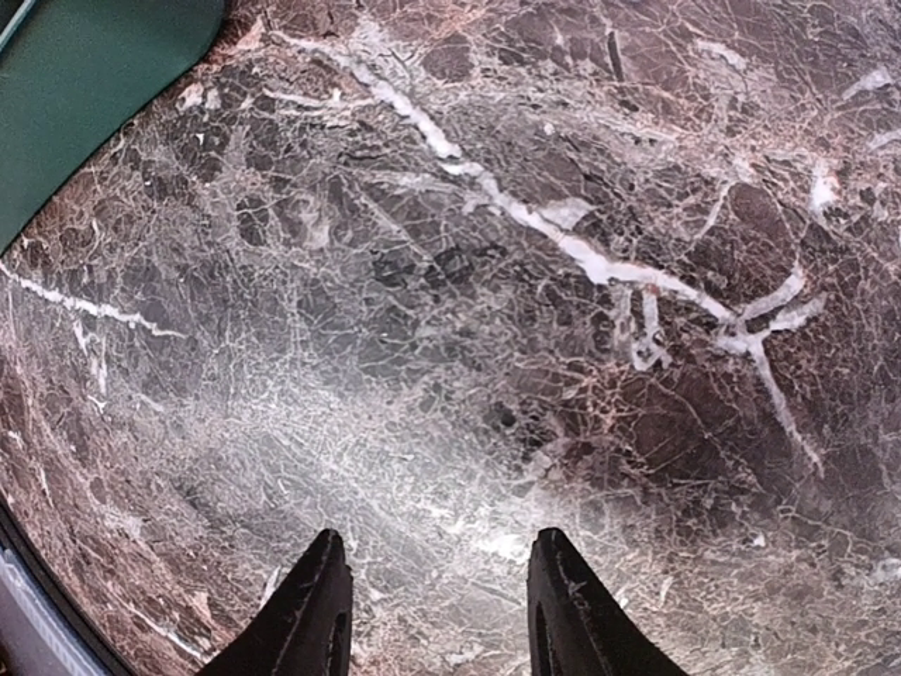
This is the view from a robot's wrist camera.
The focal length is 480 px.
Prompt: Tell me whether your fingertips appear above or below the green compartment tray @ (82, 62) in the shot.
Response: below

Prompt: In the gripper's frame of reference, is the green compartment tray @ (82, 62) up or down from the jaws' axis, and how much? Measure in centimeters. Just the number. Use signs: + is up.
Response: 12.4

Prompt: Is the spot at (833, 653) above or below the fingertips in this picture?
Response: below

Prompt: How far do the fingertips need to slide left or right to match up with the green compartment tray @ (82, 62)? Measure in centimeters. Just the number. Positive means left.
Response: 12.6

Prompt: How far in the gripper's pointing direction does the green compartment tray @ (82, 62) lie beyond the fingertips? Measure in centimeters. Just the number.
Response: 8.7

